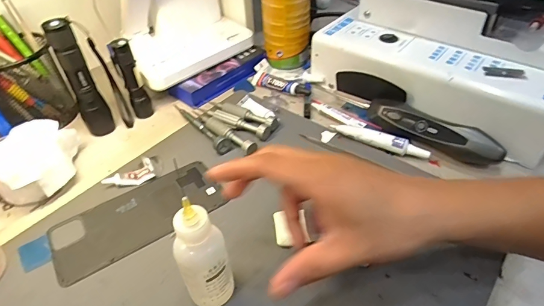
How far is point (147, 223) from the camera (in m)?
0.340
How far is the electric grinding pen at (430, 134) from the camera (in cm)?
39.1
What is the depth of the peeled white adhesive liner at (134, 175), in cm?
37.0
